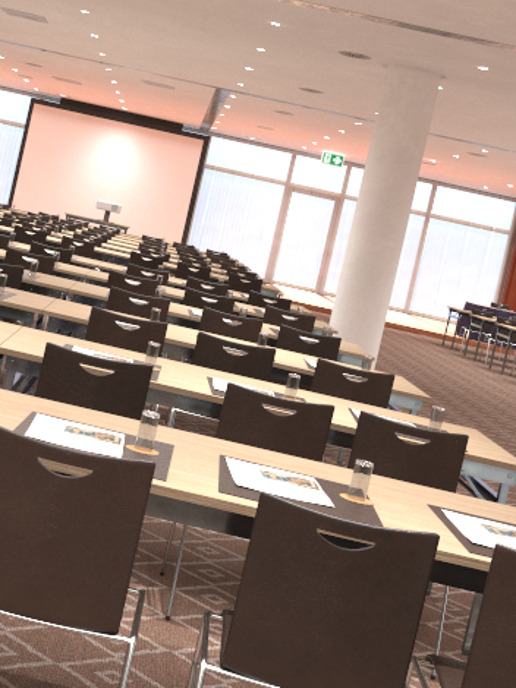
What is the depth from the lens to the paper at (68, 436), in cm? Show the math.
Edge pixels: (28, 424), (124, 447)
Real span across the view ~ 29.4 cm
Span in the image = sqrt((124 - 28)**2 + (447 - 424)**2) = 99 px
Focal length ~ 1300 px
Depth = focal length * real span / span in the image = 1300 * 29.4 / 99 = 386.1 cm
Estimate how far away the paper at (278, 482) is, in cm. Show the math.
Edge pixels: (227, 470), (327, 495)
Real span across the view ~ 30.6 cm
Span in the image = sqrt((327 - 227)**2 + (495 - 470)**2) = 103 px
Depth = focal length * real span / span in the image = 1300 * 30.6 / 103 = 386.2 cm
